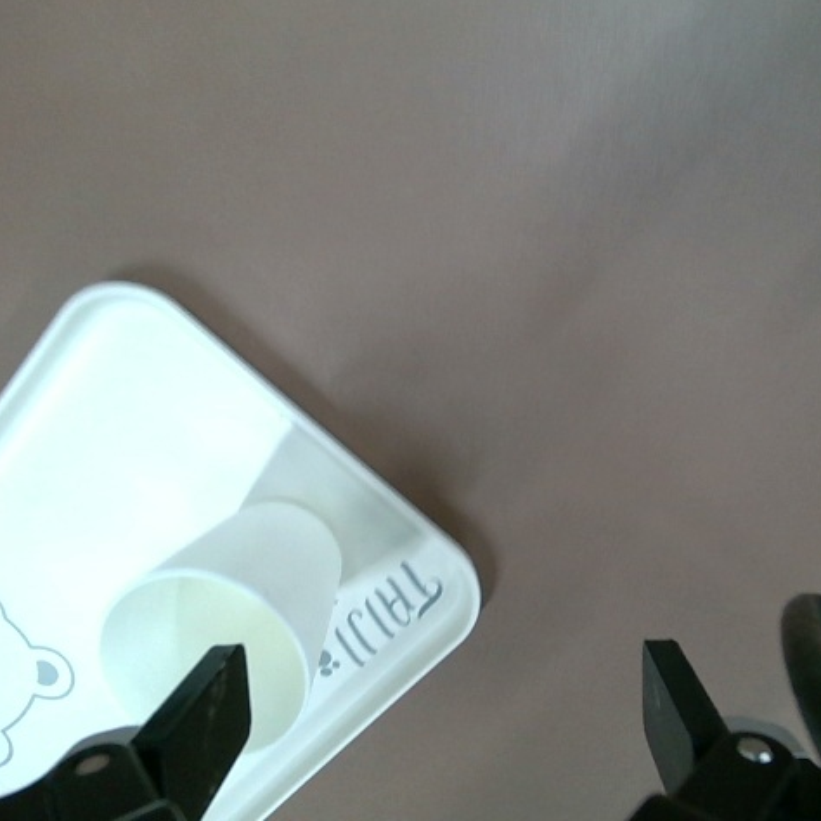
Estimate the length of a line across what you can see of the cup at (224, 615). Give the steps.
Real size ≈ 6.8 cm
Edge pixels: (125, 591), (322, 639)
Size in the image = √((322 − 125)² + (639 − 591)²) = 203 px
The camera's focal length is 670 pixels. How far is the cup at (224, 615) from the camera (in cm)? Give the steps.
Distance = focal length × real size / size in the image = 670 × 6.8 / 203 = 22.4 cm
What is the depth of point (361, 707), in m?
0.326
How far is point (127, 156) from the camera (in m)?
0.265
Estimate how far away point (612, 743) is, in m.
0.328
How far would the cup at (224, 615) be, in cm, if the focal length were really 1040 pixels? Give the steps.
Distance = focal length × real size / size in the image = 1040 × 6.8 / 203 = 34.8 cm
